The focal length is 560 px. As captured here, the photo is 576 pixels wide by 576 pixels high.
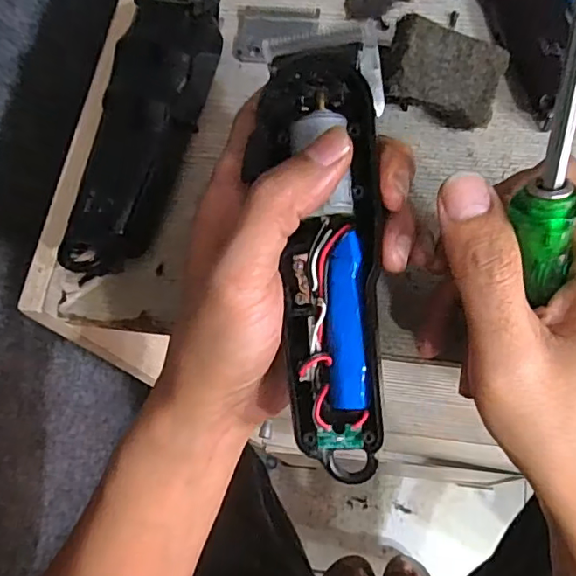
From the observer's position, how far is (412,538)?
1026mm

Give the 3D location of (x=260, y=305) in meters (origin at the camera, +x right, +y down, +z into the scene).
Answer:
(-0.009, 0.007, 0.204)

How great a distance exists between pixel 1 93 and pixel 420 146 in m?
0.354

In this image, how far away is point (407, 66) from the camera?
29.4 centimetres

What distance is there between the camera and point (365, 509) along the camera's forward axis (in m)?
1.078

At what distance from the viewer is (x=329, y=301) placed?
0.219 metres

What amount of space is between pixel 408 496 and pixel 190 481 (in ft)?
2.999

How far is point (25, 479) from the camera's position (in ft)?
1.711

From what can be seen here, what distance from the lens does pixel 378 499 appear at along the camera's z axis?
1079mm

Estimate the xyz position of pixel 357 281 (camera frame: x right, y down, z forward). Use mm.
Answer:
(27, -2, 215)

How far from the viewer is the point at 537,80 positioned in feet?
0.974

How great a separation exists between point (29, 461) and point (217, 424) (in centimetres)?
36.3

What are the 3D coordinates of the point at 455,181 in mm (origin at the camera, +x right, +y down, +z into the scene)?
(57, -36, 188)

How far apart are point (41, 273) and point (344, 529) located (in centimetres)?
93.8

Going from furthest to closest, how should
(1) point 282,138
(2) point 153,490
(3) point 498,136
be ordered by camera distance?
(3) point 498,136
(2) point 153,490
(1) point 282,138

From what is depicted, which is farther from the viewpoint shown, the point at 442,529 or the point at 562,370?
the point at 442,529

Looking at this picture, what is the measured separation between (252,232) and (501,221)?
0.280 ft

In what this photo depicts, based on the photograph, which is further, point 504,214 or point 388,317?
point 388,317

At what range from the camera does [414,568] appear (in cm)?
96.2

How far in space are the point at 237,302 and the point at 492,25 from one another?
0.238 meters

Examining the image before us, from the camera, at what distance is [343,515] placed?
1.080 meters

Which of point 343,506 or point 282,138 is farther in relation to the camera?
point 343,506

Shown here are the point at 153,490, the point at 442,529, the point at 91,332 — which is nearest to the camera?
the point at 153,490
